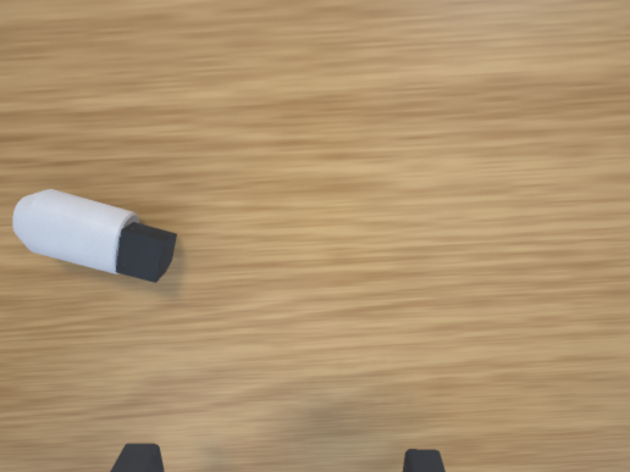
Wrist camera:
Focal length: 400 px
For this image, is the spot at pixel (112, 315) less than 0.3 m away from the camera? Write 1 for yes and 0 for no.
1

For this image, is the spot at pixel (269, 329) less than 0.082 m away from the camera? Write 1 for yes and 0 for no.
0

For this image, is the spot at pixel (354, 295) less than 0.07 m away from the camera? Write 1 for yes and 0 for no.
0

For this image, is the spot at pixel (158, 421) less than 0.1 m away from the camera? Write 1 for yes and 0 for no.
0

